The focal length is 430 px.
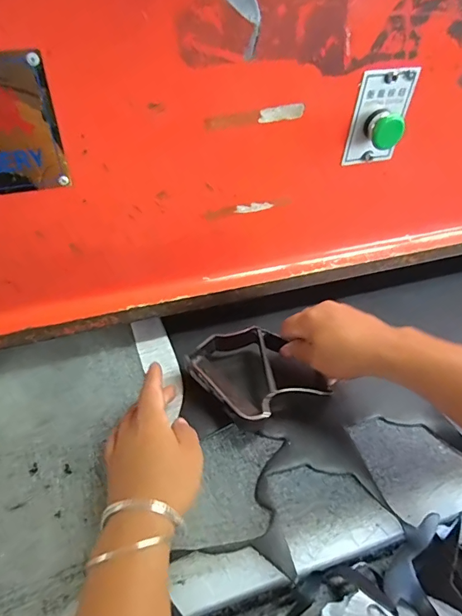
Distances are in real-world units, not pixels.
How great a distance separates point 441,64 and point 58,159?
0.355 m

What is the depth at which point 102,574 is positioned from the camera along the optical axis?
28.1 cm

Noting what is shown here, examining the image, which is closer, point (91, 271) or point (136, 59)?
point (136, 59)

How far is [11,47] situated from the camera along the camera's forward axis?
286 millimetres

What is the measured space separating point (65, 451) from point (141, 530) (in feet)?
0.499

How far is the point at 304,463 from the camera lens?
1.403 feet

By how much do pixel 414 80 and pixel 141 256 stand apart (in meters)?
0.310

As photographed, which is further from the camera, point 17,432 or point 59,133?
point 17,432

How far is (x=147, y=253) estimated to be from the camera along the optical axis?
0.443m

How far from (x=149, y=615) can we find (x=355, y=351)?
0.256 meters

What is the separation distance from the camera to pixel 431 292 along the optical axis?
60.5cm

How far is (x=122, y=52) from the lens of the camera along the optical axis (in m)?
0.312

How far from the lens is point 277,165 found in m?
0.429

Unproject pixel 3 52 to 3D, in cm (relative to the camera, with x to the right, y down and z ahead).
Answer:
(-15.1, -17.0, 28.7)

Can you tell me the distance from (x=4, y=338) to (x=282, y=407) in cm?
29.7

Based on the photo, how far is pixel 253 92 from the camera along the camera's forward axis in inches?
14.29

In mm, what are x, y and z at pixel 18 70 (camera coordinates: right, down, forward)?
(-146, -164, 297)

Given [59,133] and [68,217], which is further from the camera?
[68,217]

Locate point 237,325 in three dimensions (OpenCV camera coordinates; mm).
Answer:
(9, 22, 568)

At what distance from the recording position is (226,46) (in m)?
0.325

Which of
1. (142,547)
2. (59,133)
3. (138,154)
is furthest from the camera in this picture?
(138,154)

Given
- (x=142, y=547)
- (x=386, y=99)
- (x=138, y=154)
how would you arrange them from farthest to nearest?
(x=386, y=99) → (x=138, y=154) → (x=142, y=547)

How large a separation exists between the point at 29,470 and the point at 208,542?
0.179 m
